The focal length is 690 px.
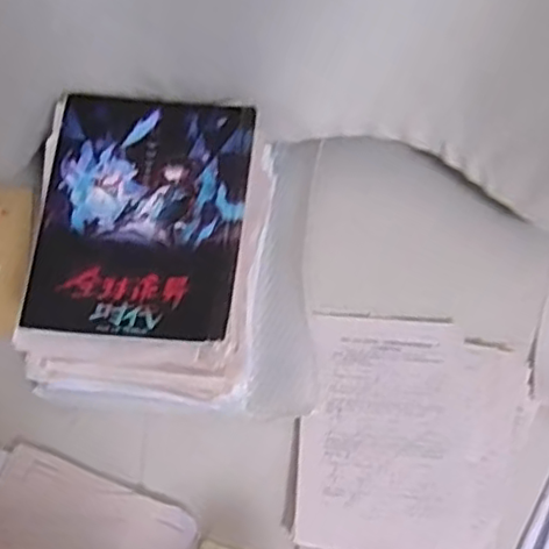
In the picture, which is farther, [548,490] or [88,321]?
[548,490]

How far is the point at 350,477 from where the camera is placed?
0.710 m

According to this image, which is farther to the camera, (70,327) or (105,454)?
(105,454)

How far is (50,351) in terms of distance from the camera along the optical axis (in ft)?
2.141

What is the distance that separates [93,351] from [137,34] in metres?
0.326

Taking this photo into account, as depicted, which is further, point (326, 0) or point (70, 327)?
point (326, 0)

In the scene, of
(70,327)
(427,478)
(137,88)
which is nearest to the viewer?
(70,327)

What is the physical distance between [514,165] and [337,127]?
0.645 ft

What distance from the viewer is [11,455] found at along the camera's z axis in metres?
0.695

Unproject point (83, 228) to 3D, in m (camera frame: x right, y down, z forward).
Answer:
(-0.184, -0.041, 0.674)

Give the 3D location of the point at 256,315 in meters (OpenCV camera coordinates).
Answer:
(-0.021, 0.050, 0.798)

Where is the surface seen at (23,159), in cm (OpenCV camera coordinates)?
(-28.1, -12.4, 79.9)

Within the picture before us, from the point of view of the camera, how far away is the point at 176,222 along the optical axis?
68.0 cm

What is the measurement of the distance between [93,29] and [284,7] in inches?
7.52

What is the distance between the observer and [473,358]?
0.774 meters

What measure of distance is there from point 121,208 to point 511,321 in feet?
1.502

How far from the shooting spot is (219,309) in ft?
2.074

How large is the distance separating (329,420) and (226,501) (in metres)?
0.143

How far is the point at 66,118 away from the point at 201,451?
0.369 meters

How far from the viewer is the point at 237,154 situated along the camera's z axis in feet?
2.310

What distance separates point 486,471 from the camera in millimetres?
707

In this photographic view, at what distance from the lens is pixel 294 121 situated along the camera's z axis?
818mm

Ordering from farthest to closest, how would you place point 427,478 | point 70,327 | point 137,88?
point 137,88 → point 427,478 → point 70,327
